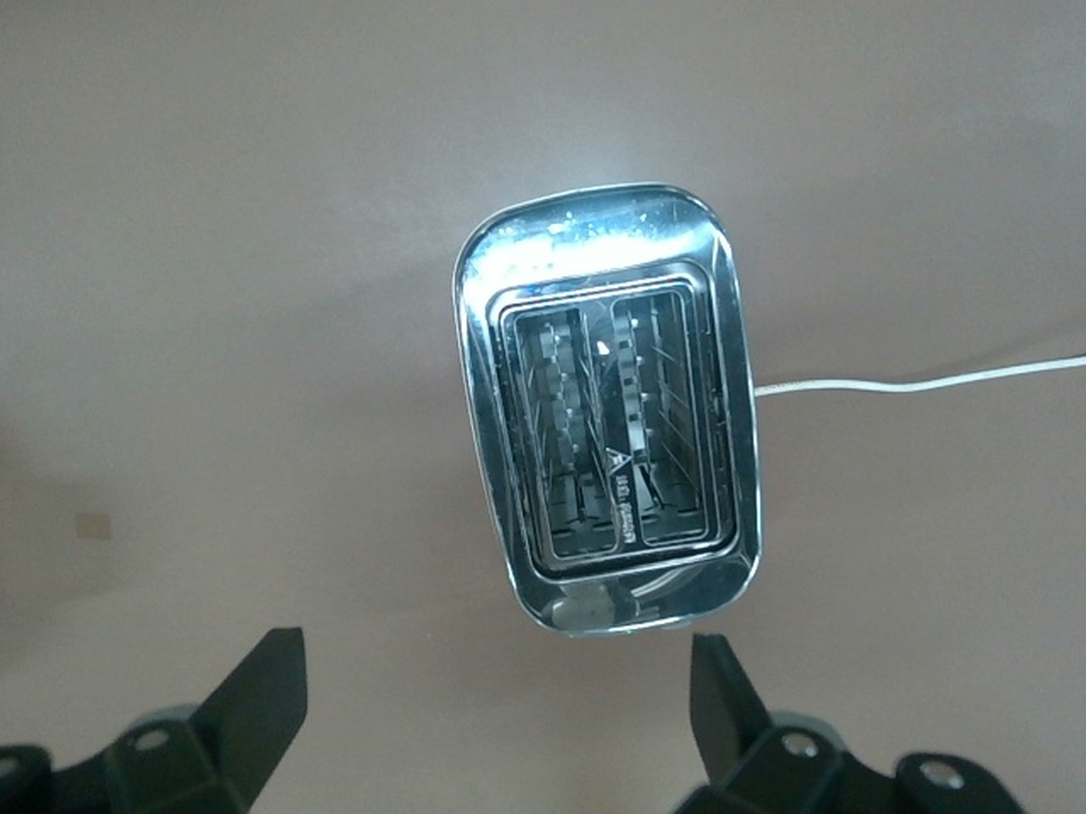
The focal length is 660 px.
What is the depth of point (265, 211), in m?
0.511
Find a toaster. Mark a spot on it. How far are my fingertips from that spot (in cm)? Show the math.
Where the fingertips would meet: pixel (504, 648), depth ≈ 16.4 cm
Toaster: pixel (611, 450), depth ≈ 38.7 cm
Forward = object depth - fingertip depth = 38.7 - 16.4 = 22.3 cm
Right of the fingertips ≈ 4.9 cm
Down from the fingertips ≈ -3.6 cm
Distance = sqrt(forward^2 + right^2 + down^2) = sqrt(22.3^2 + 4.9^2 + (-3.6)^2) = 23.1 cm
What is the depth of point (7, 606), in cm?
56.8
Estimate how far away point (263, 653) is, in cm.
13.3
